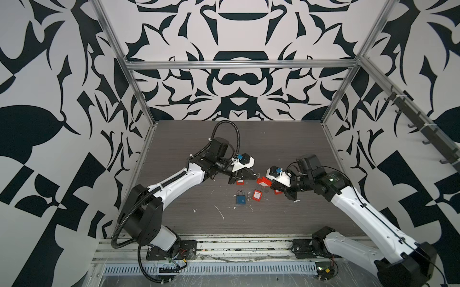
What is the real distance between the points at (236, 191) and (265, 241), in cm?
25.3
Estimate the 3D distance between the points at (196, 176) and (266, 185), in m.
0.297
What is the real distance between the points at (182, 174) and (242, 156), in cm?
21.1
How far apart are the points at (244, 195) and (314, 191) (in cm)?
40.3
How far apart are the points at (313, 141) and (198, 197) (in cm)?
77.2
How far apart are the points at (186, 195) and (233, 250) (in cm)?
33.1
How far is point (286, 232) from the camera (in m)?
0.808
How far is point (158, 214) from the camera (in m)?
0.445
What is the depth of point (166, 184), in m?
0.485
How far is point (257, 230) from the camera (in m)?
0.808
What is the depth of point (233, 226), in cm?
82.0
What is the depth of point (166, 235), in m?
0.589
